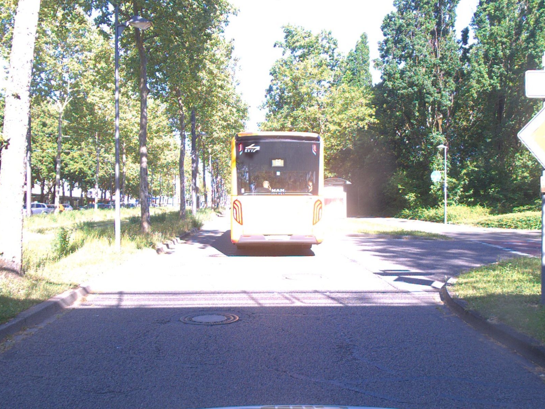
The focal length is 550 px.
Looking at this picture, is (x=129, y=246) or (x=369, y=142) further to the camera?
(x=369, y=142)

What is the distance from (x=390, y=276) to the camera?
1107cm

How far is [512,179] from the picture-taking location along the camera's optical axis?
36.3 m

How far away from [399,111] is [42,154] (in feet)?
157

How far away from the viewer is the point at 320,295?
9019 mm

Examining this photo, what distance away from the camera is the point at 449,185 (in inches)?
1440

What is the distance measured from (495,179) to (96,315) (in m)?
36.0

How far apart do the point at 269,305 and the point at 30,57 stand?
5.30 m

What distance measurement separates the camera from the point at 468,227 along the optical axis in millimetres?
29033

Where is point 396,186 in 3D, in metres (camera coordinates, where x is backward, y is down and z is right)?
(-44.06, -1.38, 9.95)

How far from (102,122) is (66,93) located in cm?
718

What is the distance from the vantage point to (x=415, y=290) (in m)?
9.61

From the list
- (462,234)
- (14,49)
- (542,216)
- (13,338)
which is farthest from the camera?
(542,216)

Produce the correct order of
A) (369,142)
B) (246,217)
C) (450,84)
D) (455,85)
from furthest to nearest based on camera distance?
(369,142)
(455,85)
(450,84)
(246,217)

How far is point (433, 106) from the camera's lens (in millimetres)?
36292

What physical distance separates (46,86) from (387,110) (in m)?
28.1

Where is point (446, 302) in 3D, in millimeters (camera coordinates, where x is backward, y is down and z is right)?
(-8347, 1414, 2645)

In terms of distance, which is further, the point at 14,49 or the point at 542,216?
the point at 542,216

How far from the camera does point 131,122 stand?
184 ft

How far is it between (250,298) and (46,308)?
119 inches

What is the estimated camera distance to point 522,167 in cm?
3306

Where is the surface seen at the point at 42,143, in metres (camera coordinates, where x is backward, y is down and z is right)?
(-77.46, -8.15, -32.40)

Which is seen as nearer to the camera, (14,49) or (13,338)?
(13,338)
